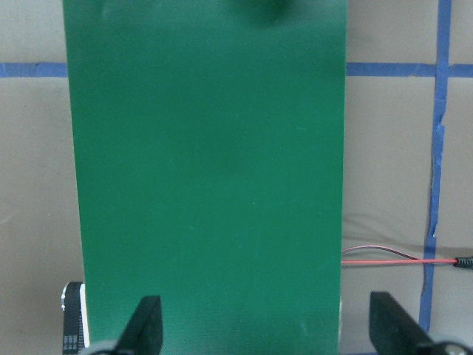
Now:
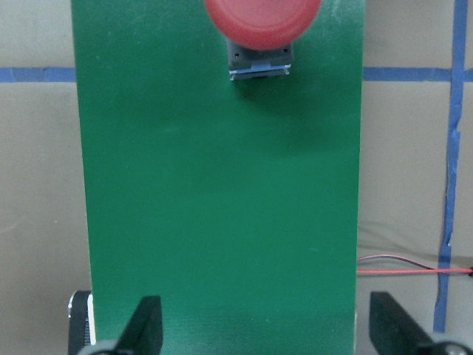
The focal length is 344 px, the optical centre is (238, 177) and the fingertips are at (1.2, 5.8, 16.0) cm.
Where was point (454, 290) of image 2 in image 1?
[439, 280]
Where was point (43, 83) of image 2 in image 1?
[35, 78]
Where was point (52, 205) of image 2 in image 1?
[45, 198]
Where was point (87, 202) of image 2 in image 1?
[80, 194]
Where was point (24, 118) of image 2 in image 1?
[16, 113]
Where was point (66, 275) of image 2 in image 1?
[59, 266]
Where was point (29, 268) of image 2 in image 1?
[23, 259]
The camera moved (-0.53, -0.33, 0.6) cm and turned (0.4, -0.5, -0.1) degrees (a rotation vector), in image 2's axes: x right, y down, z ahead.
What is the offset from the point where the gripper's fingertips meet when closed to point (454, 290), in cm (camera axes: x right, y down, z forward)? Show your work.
Match in image 1: (439, 280)
Lens distortion: small, but the point shifts too little to triangulate reliably
Depth by eye ≈ 27.6 cm
Right of the camera = (x - centre x) * depth / focal length = (454 - 238) * 27.6 / 344 = 17.3 cm
Down from the camera = (y - centre y) * depth / focal length = (290 - 177) * 27.6 / 344 = 9.1 cm
From the fingertips = (right, down, depth) - fingertips = (17.3, 9.1, 27.6) - (1.2, 5.8, 16.0) = (16.1, 3.3, 11.6) cm
Would closing now pinch that exact spot? no
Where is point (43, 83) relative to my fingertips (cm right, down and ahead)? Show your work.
Match in image 1: (35, 78)
Lens distortion: small
With the camera's turn undone = (35, 78) rotated by (-0.4, 0.5, 0.1) degrees = (40, 81)
Disparity in x = 40 - 43 = -3 px, too small to triangulate
Depth by eye ≈ 24.5 cm
Right of the camera = (x - centre x) * depth / focal length = (43 - 238) * 24.5 / 344 = -13.9 cm
Down from the camera = (y - centre y) * depth / focal length = (83 - 177) * 24.5 / 344 = -6.7 cm
From the fingertips = (right, down, depth) - fingertips = (-13.9, -6.7, 24.5) - (1.2, 5.8, 16.0) = (-15.1, -12.5, 8.5) cm
Would closing now pinch that exact spot? no
